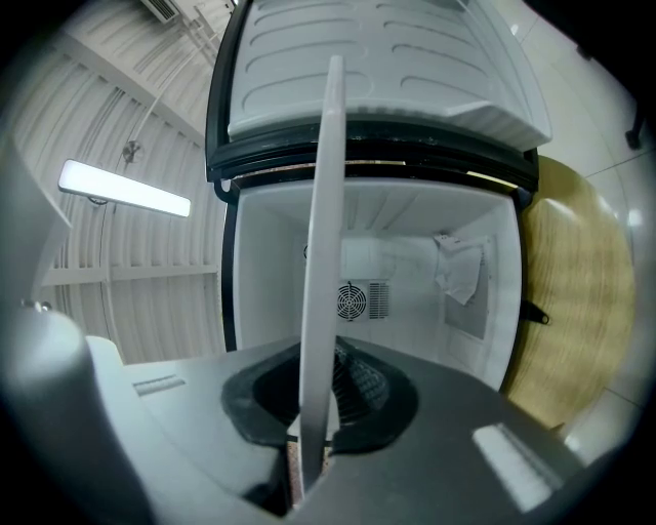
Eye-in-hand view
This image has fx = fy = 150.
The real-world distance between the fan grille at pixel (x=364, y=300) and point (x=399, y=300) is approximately 2.4 inches.
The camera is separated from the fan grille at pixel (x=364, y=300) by 9.5 inches.
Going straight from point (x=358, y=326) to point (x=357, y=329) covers 0.2 inches.
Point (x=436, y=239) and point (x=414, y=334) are 6.7 inches apart.
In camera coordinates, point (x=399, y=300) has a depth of 9.4 inches.
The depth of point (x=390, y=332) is 9.2 inches.
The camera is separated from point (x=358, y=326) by 9.4 inches.
